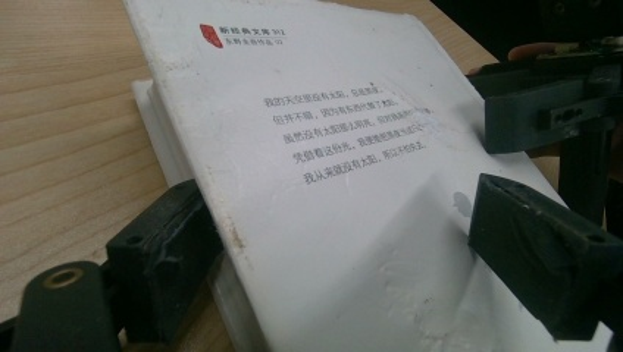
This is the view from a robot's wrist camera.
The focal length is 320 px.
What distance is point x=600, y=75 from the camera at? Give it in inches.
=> 5.2 in
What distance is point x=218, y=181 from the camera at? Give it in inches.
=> 2.6 in
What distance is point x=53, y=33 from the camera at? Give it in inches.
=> 5.2 in
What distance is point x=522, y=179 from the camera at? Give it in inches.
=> 5.3 in
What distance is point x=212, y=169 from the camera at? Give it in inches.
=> 2.7 in
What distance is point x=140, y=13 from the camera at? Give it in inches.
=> 3.1 in
